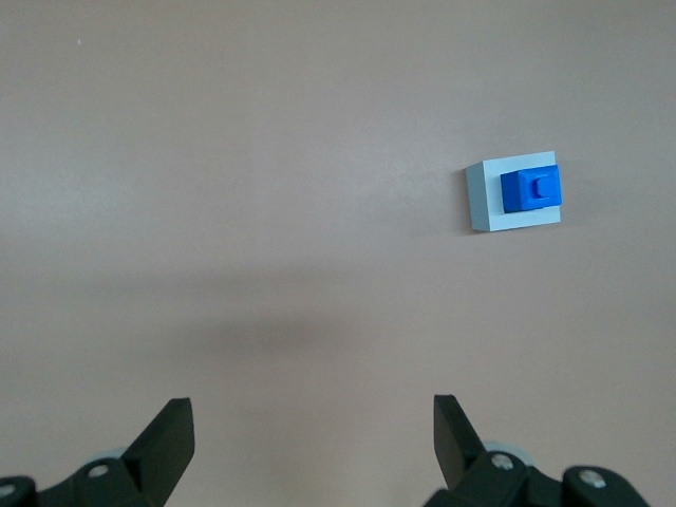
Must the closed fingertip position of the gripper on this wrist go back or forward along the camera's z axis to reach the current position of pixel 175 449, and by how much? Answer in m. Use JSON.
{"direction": "back", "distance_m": 0.028}

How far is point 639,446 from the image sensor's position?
61.8cm

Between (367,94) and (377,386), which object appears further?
(377,386)

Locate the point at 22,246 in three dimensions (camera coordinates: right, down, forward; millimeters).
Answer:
(-484, -11, 610)

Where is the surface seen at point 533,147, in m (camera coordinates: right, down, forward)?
(0.275, -0.154, 0.582)

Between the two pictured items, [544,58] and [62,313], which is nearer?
[544,58]

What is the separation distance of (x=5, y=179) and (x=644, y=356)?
99.2 centimetres

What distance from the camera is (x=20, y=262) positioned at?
2.008 ft

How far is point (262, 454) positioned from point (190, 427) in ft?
1.836

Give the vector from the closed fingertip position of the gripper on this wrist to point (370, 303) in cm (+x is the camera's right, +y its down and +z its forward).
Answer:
(5.0, 2.0, 45.2)

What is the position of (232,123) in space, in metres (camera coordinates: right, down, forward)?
(-0.159, -0.190, 0.587)

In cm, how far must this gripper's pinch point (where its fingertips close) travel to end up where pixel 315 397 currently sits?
49.6

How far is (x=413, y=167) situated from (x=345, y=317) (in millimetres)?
242

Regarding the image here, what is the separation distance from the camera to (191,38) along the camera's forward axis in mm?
577

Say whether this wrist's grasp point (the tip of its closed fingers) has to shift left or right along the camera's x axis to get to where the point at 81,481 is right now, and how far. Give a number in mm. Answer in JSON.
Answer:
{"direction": "left", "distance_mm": 51}

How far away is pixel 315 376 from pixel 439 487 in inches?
10.33

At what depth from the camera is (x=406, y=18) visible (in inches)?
22.39

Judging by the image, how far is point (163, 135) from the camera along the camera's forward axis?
59.1 cm

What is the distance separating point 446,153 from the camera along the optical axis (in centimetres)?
58.5

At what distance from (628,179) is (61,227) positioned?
83.9 cm

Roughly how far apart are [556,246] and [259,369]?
47.8cm

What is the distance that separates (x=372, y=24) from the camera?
57.0cm

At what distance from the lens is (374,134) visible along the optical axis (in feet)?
1.920

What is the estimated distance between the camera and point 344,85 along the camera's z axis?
1.900ft

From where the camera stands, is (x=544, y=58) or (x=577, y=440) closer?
(x=544, y=58)
